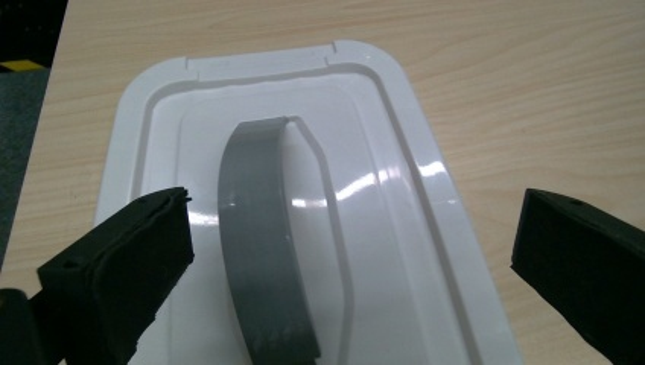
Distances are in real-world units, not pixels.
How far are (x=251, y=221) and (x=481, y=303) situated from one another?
0.11 meters

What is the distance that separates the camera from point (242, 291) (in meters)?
0.11

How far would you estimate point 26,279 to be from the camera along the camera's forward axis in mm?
151

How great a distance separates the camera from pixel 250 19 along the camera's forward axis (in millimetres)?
241

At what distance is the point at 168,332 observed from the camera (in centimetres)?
14.2

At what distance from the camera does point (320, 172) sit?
17.8cm

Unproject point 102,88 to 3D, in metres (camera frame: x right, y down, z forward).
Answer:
(-0.139, -0.059, 0.207)

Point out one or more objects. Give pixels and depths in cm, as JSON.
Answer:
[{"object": "white lid", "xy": [396, 228], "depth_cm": 16.5}]

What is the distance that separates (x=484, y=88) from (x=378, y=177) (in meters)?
0.10

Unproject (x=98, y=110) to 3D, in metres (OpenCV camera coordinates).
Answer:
(-0.136, -0.044, 0.199)

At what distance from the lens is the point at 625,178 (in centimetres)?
18.1

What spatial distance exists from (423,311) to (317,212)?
0.223ft

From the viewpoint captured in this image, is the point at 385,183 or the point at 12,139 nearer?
the point at 385,183

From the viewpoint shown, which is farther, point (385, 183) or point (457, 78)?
point (457, 78)

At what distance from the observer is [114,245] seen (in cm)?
6.0

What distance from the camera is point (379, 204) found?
17.0 centimetres

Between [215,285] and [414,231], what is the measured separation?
99 mm

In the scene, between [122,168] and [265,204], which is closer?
[265,204]
